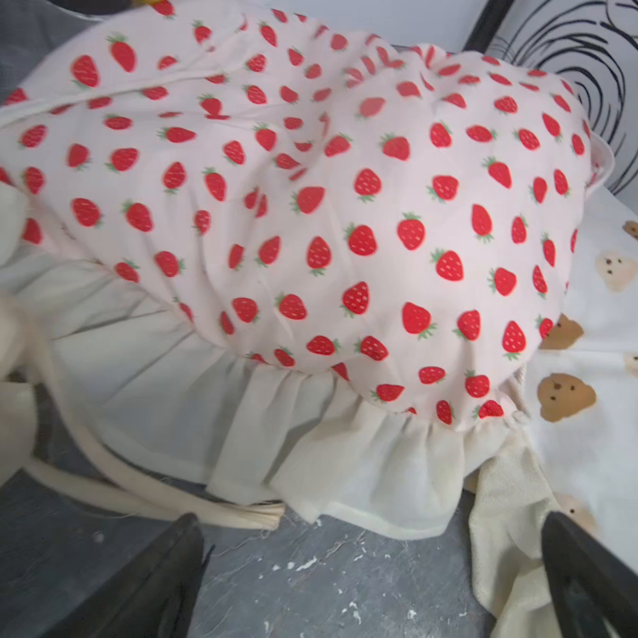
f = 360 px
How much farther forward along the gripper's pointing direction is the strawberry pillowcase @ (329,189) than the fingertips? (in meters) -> Approx. 0.151 m.
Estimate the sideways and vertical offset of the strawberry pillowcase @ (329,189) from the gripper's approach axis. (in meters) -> It's 0.023 m left and 0.060 m up in the gripper's frame.
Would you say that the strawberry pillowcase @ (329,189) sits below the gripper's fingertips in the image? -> No.
